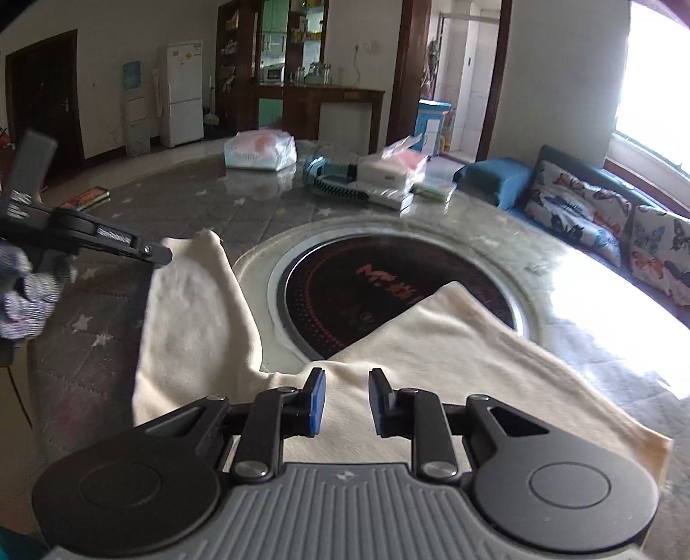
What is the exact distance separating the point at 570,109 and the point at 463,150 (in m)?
2.916

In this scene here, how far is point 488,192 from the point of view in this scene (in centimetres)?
120.0

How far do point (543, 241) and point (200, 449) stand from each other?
1.746 feet

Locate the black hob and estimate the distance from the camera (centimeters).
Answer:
[387, 279], 32.4 centimeters

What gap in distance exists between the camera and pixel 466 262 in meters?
0.360

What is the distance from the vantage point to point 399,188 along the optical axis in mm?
478

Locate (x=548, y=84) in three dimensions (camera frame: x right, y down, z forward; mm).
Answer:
(1242, -1310, 1324)

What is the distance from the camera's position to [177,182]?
1.646 feet

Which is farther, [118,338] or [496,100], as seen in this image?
[496,100]

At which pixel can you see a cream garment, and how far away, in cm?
(431, 358), 23.8 cm

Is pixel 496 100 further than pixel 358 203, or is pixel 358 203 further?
pixel 496 100

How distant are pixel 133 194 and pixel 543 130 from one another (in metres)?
2.101

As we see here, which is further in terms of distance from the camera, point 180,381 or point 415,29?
point 415,29

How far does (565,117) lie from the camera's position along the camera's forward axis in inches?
53.59

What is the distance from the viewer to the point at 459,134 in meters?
3.911

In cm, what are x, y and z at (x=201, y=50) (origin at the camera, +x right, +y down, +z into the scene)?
(-182.3, -314.8, 281.7)

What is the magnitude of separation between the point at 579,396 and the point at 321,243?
0.311 metres

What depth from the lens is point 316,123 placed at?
2276mm

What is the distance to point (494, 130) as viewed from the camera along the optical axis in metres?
1.739
